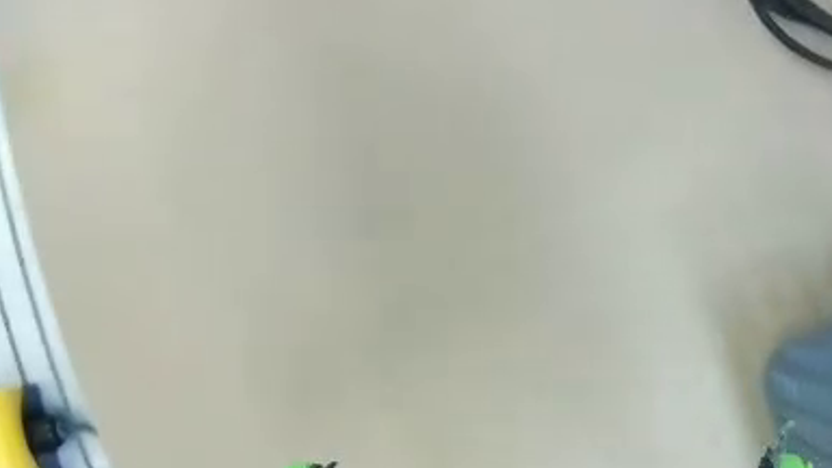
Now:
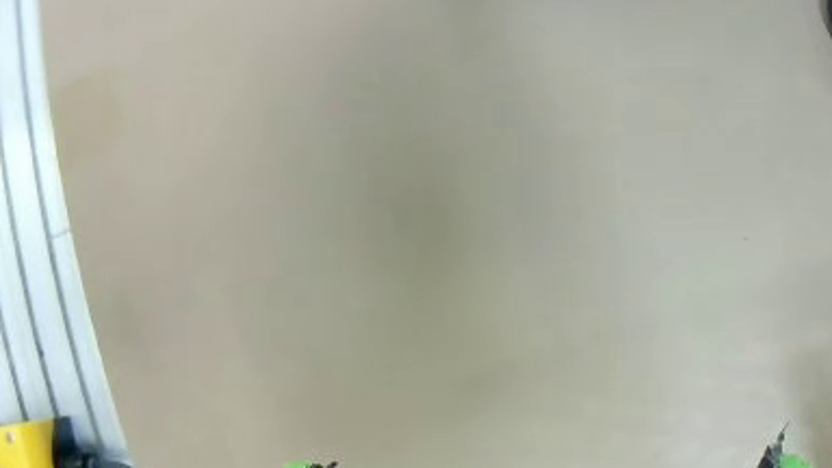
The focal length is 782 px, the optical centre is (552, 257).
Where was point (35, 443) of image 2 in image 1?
[5, 410]
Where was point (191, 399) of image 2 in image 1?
[135, 344]
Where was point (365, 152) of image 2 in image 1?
[282, 98]
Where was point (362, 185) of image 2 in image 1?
[281, 128]
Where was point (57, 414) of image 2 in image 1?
[25, 381]
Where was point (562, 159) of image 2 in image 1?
[467, 91]
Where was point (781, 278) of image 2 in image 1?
[687, 194]
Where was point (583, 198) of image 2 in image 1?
[490, 126]
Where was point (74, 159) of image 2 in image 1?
[19, 127]
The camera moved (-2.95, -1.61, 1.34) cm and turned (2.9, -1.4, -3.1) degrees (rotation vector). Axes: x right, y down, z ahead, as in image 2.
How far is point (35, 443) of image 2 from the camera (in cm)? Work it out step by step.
Match in image 1: (5, 410)
Lens distortion: too large to triangulate
Depth by eye ≈ 41.4 cm
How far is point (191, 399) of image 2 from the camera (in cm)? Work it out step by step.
Match in image 1: (135, 344)
Lens distortion: too large to triangulate
Depth by eye ≈ 32.1 cm
